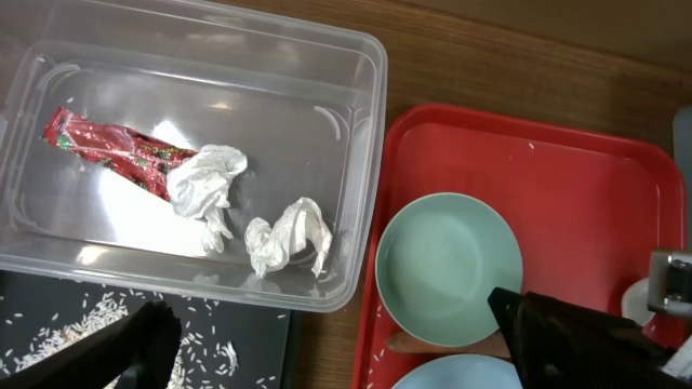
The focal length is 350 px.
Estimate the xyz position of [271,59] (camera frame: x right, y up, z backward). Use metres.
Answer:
(-0.061, 0.111, -0.287)

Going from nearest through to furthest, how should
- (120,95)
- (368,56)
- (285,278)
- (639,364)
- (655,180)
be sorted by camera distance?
(639,364) → (368,56) → (285,278) → (120,95) → (655,180)

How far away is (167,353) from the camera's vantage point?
90 mm

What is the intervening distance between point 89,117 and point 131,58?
2.56 inches

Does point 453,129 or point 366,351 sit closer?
point 366,351

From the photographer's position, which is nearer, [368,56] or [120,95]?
[368,56]

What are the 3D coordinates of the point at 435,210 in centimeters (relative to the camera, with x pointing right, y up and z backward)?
(7.7, -1.2, -30.6)

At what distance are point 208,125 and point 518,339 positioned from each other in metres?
0.30

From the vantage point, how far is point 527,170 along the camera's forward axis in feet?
1.13

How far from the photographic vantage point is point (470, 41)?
14.13 inches

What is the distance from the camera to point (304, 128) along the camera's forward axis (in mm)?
328

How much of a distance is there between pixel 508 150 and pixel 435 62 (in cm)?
11.5

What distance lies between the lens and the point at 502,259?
11.68 inches

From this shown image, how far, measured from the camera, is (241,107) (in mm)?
325

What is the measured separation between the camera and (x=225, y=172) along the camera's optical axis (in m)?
0.30

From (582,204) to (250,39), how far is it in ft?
1.11

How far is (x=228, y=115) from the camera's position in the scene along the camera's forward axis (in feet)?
1.06
